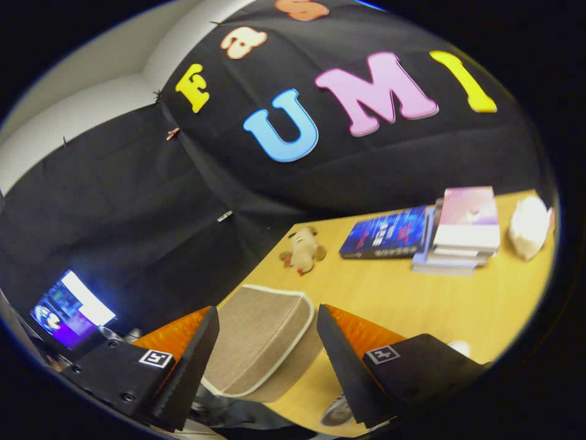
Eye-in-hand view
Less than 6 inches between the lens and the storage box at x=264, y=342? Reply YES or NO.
NO
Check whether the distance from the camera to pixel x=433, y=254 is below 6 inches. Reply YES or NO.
NO
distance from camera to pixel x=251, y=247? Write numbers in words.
Fifty-one inches
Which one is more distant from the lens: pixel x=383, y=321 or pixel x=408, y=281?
Pixel x=408, y=281
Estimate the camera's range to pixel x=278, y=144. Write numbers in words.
Thirty-four inches
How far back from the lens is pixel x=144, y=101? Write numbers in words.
Thirty-eight inches
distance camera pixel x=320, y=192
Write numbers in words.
Thirty-six inches
